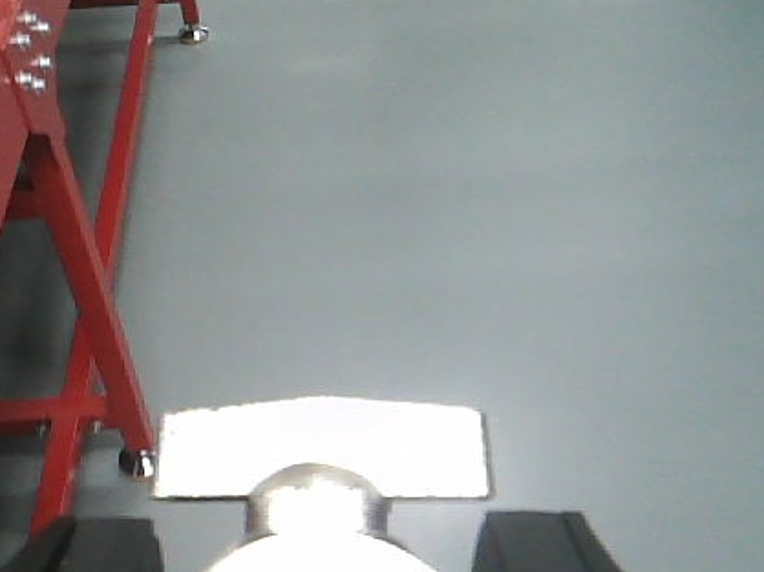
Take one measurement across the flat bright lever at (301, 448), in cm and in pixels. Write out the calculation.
True size ~ 8.7 cm
Endpoints: (159, 448), (487, 448)
Apparent size = 487 - 159 = 328 px
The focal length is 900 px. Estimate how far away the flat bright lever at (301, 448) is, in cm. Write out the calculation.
Distance from the camera = focal length * true size / apparent size = 900 * 8.7 / 328 = 23.9 cm
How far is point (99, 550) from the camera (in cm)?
11.6
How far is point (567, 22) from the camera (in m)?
2.273
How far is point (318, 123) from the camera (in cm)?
203.5
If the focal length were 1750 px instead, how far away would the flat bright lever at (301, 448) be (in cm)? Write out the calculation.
Distance from the camera = focal length * true size / apparent size = 1750 * 8.7 / 328 = 46.4 cm
